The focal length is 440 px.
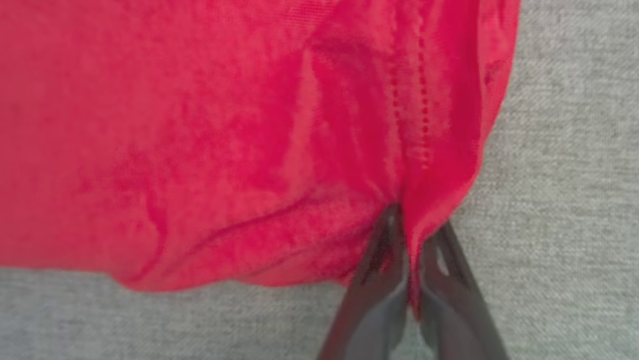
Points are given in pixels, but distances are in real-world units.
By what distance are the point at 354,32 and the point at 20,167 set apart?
7.7 cm

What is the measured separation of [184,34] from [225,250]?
4.6cm

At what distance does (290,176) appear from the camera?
3.67 inches

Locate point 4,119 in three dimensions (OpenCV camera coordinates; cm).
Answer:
(-6.7, -1.3, 10.5)

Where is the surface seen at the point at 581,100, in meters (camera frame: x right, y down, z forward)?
(0.054, -0.017, 0.084)

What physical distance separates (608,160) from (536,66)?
0.082 feet

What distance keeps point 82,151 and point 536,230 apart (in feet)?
0.321

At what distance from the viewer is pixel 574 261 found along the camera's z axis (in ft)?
0.282

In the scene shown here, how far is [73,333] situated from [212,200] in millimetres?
45

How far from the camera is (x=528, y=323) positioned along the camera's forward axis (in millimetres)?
88

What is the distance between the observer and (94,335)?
0.105m

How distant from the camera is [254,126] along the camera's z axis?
0.311 feet

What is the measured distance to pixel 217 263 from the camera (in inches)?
3.87

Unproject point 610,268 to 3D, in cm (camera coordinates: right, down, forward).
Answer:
(6.1, 1.9, 8.4)

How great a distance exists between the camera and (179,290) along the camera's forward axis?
0.332 ft

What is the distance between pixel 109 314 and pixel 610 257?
0.110 meters

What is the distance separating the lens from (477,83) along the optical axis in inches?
3.28

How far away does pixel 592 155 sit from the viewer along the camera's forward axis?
8.4 centimetres
